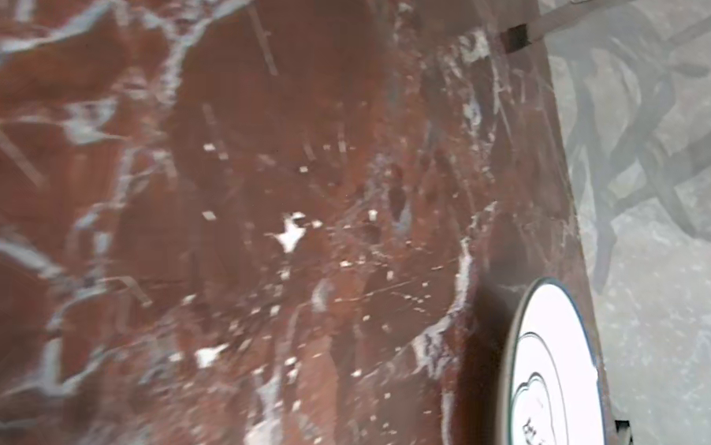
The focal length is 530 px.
Could you check if the spot at pixel (82,348) is closer to the camera than 160mm?
=> Yes
Give me the range from the camera to the spot at pixel (705,308). Use mm.
=> About 523mm
Looking at this photo, what's the depth of the spot at pixel (277,164), in mm?
=> About 179mm
What depth would a depth sensor at the camera report for the spot at pixel (173,94), in mm?
=> About 150mm
